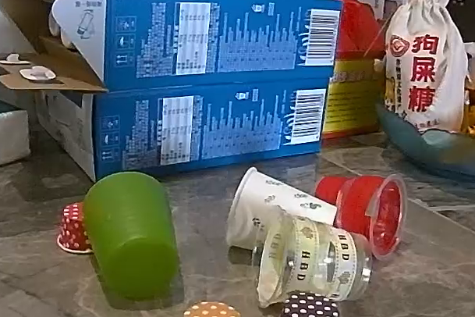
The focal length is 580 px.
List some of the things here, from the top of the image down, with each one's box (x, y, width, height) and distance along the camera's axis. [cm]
1. white paper cup: [226, 168, 110, 83], 46.5 cm
2. green plastic cup: [83, 172, 96, 128], 41.4 cm
3. red plastic cup: [336, 175, 70, 83], 47.1 cm
4. red polka dot cup: [56, 203, 36, 52], 47.9 cm
5. clear plastic cup: [253, 212, 120, 94], 39.6 cm

